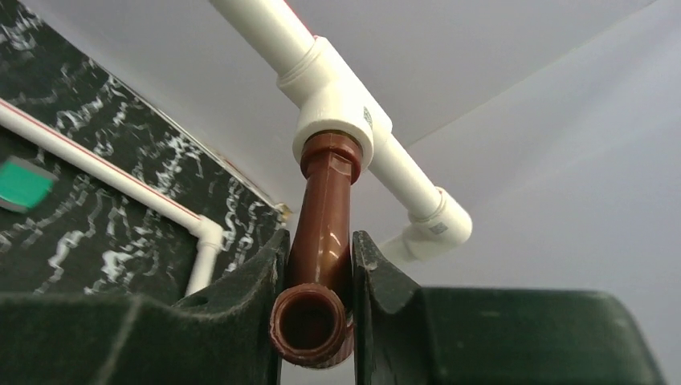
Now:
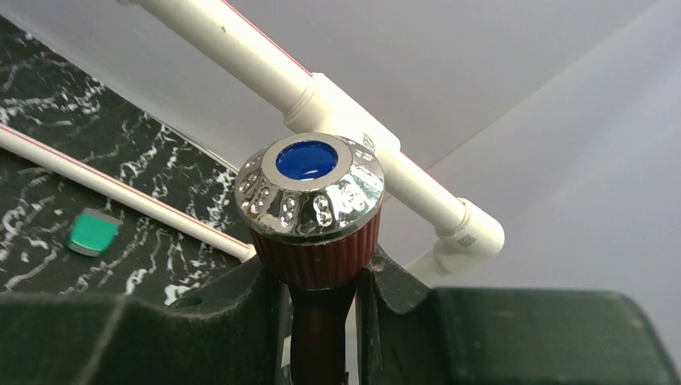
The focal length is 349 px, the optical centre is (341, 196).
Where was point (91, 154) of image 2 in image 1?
[20, 95]
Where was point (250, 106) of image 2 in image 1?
[214, 69]
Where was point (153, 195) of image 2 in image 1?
[96, 151]
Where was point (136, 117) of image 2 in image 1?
[80, 62]
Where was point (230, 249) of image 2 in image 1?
[180, 219]
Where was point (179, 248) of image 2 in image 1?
[122, 212]
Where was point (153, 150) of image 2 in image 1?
[98, 102]
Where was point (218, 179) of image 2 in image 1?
[171, 143]
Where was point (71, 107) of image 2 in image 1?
[1, 38]
